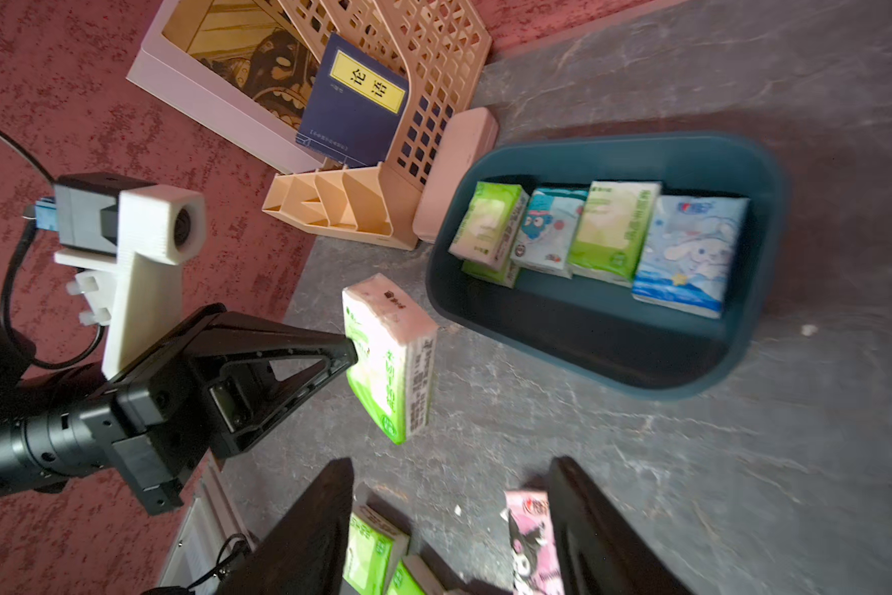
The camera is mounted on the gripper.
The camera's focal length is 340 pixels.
> Suppose the blue packet seen at <696, 224> gets carried past the pale green packet seen at <497, 206> to its far side. Would it go right or left across the image?
left
> Which way would a fan aimed from the pale green packet seen at <497, 206> at the blue packet seen at <696, 224> push the air, left or right as seen by the camera?
right
